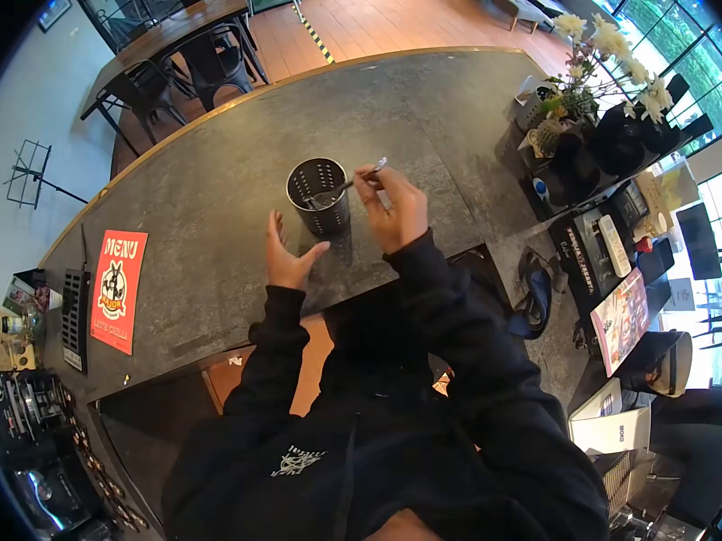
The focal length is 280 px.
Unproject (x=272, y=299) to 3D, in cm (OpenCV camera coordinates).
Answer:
(-13.2, 4.2, 39.6)

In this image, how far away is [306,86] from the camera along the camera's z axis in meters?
0.582

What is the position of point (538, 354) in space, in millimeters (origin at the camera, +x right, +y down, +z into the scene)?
(373, 174, 477)

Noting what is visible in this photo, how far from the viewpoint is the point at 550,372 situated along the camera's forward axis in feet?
1.543

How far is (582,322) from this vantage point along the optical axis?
0.474m

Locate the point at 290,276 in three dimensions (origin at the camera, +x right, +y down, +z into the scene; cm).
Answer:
(-10.2, 0.8, 39.4)

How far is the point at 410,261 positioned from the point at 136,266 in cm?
62.9

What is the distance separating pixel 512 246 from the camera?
0.511m

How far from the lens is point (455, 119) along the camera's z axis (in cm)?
56.7

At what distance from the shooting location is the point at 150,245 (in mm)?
520

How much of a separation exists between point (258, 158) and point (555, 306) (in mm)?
705

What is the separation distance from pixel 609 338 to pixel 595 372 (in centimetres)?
15.6

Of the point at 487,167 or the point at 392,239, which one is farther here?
the point at 487,167

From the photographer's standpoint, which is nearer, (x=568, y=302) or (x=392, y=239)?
(x=392, y=239)

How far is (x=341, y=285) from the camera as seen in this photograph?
502 millimetres

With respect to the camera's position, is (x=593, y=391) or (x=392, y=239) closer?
(x=392, y=239)

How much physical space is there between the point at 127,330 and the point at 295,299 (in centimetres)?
48.0

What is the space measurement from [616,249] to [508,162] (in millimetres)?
315

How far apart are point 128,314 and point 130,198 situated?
30.1cm

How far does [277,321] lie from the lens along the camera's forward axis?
386 mm

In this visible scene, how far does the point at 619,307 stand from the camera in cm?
37.4
